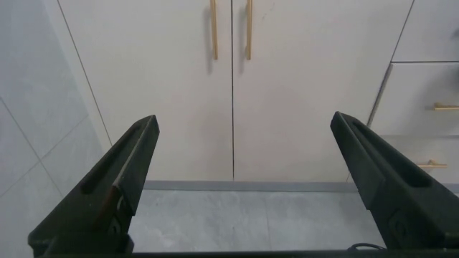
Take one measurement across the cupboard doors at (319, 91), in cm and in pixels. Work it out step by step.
Physical size ≈ 39.9 cm
Edges: (234, 91), (376, 91)
Size in the image = 376 - 234 = 142 px
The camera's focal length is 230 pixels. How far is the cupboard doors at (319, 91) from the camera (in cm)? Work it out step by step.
Depth = focal length × physical size / size in the image = 230 × 39.9 / 142 = 64.6 cm
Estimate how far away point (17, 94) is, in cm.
48.9
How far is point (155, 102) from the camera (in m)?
0.693
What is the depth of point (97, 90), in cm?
67.6
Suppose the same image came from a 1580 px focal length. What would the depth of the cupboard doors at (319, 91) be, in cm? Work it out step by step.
Depth = focal length × physical size / size in the image = 1580 × 39.9 / 142 = 444.0 cm
